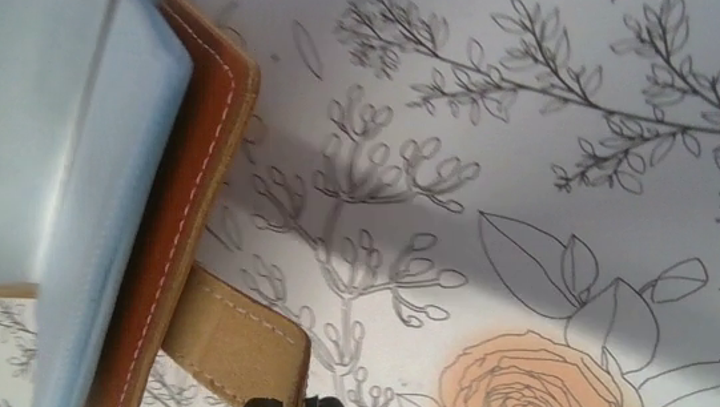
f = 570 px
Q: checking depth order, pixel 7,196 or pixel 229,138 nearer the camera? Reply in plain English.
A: Pixel 229,138 is closer.
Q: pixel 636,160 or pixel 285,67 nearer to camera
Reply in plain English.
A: Pixel 636,160 is in front.
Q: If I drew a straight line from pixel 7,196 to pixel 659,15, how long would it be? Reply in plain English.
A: Somewhere around 5.5 inches.
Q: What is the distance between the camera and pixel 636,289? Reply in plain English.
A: Around 4.3 inches.
